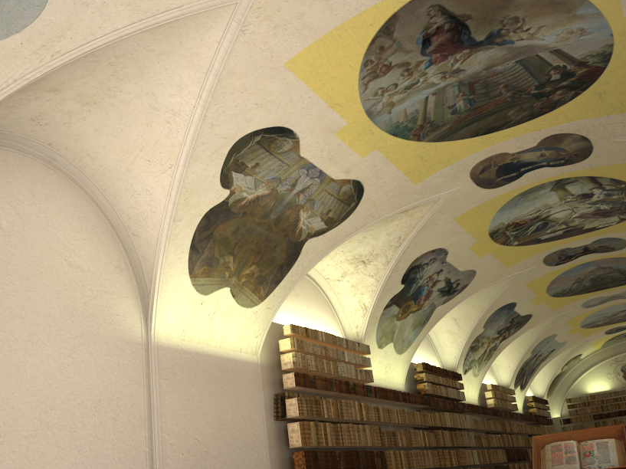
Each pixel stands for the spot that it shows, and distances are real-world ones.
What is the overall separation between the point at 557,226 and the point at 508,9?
10201mm

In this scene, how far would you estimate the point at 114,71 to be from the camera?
868 centimetres

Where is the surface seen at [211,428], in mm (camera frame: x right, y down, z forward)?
(-1720, 3264, 11345)

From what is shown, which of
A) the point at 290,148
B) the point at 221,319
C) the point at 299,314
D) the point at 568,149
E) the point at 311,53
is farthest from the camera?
the point at 299,314

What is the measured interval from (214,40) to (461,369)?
60.7ft

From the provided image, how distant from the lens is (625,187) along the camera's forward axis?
1605cm

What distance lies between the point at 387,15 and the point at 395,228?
6996 millimetres

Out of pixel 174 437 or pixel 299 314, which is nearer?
pixel 174 437

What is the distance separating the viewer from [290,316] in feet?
49.7

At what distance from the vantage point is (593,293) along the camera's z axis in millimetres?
26339

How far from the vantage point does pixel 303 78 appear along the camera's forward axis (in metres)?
9.95

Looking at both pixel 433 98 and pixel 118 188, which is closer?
pixel 118 188

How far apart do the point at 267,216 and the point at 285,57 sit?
134 inches

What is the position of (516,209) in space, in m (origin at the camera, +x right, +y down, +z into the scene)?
(4.93, -0.60, 16.80)

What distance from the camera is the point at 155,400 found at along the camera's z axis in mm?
10299

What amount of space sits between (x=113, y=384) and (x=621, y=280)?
20.8 meters

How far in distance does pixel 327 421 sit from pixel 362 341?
2.68m

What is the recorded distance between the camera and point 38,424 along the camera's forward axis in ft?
27.5

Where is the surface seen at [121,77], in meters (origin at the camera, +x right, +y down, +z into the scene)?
(-2.52, -2.06, 8.84)

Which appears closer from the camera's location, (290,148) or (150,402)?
(150,402)

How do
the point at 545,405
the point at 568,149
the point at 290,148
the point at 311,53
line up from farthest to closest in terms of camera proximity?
the point at 545,405 > the point at 568,149 > the point at 290,148 > the point at 311,53

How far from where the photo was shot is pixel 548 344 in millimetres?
31549

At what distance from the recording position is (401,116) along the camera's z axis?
38.3ft
